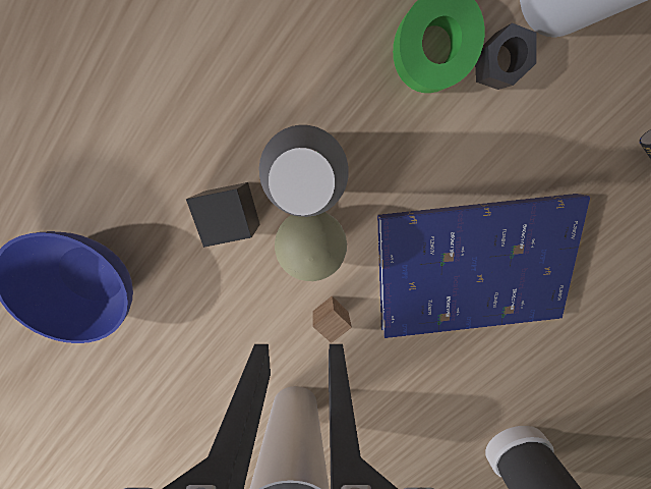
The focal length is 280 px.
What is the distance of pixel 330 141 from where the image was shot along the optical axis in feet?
0.511

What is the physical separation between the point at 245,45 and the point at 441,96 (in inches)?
6.92

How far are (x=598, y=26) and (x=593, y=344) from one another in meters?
0.356

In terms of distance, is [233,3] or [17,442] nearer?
[233,3]

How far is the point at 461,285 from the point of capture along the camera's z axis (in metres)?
0.300

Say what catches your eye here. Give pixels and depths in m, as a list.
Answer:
- cup [292, 444]: 0.279 m
- bottle [303, 170]: 0.124 m
- block [224, 214]: 0.233 m
- cube [331, 319]: 0.290 m
- ball [310, 247]: 0.224 m
- bowl [64, 286]: 0.289 m

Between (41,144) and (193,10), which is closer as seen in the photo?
(193,10)

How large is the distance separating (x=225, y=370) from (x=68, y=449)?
0.258 metres

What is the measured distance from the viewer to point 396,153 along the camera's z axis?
26.5 centimetres

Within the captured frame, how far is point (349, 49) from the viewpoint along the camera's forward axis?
23.4 centimetres

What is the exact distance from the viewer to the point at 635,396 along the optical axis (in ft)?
1.292

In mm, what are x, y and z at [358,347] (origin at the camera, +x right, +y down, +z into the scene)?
(41, 127, 341)

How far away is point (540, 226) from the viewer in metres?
0.281

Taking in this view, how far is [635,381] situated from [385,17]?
557 mm

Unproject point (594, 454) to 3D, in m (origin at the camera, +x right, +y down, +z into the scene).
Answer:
(0.421, 0.329, 0.433)

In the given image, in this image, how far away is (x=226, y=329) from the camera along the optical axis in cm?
32.3

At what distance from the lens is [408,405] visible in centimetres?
37.8

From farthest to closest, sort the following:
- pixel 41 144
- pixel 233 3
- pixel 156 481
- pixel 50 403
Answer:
pixel 156 481 → pixel 50 403 → pixel 41 144 → pixel 233 3
